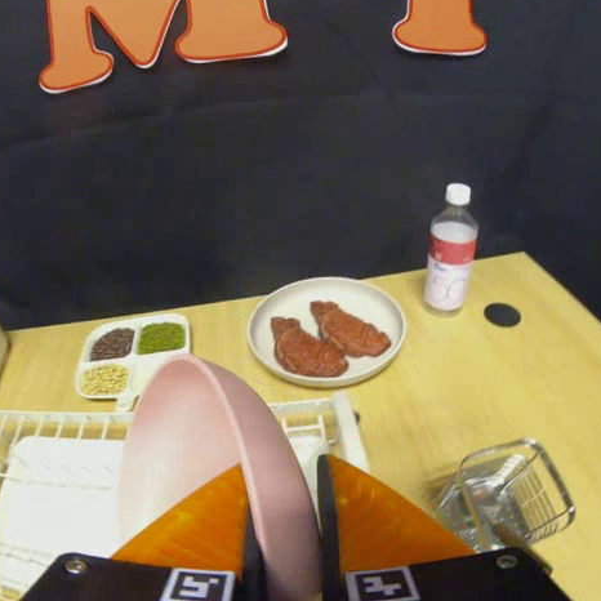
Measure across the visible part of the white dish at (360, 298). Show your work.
True size ≈ 19.9 cm
Opposite edges: (248, 332), (404, 332)
Apparent size = 404 - 248 = 156 px
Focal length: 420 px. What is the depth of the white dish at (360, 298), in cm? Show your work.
Distance from the camera = focal length * true size / apparent size = 420 * 19.9 / 156 = 53.6 cm
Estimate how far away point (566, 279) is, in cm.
76.8
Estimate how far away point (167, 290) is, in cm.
69.3
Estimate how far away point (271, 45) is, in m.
0.47
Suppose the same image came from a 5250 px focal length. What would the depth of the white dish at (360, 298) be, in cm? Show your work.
Distance from the camera = focal length * true size / apparent size = 5250 * 19.9 / 156 = 669.7 cm
